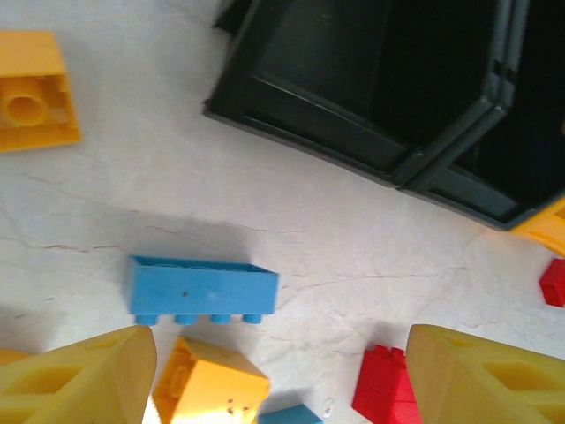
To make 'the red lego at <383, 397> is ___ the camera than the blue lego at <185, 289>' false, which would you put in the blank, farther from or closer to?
closer to
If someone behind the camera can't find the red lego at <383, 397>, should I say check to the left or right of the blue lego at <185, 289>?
right
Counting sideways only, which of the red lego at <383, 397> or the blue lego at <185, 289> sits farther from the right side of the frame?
the blue lego
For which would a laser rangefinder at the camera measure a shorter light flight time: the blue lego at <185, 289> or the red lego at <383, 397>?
the blue lego
